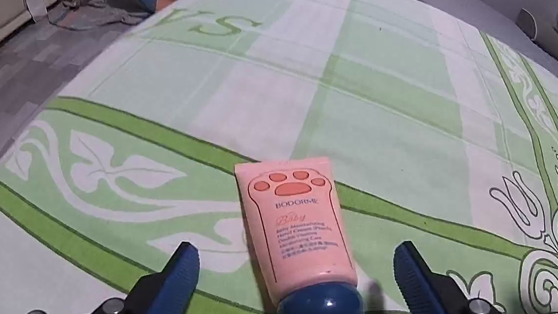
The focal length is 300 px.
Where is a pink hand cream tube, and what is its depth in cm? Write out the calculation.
Pixel: (291, 203)
Endpoints: (258, 262), (346, 240)
Size in the image = √((346 − 258)² + (262 − 240)²) = 91 px
Physical size ≈ 3.7 cm
Depth = focal length × physical size / size in the image = 300 × 3.7 / 91 = 12.2 cm
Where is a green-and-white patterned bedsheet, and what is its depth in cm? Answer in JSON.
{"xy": [458, 149], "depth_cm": 20.8}
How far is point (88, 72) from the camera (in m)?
0.19
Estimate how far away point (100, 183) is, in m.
0.13
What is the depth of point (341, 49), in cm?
26.0
